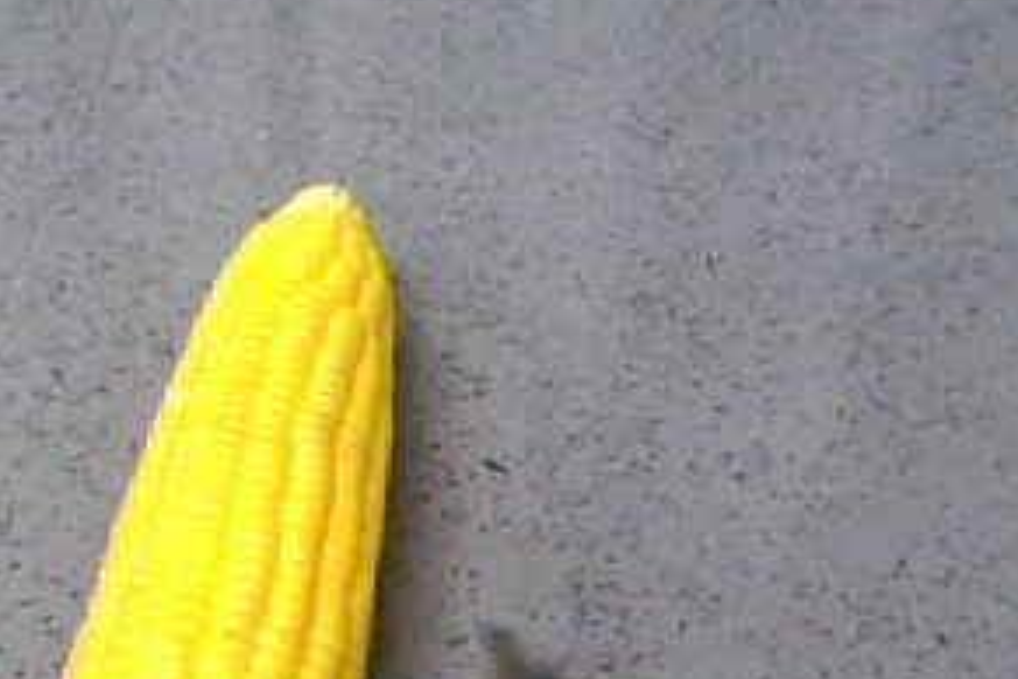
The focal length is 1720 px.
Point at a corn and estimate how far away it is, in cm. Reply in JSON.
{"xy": [232, 593], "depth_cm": 29.1}
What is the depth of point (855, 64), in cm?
52.6
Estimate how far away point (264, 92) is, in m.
0.505
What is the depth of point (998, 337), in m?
0.424
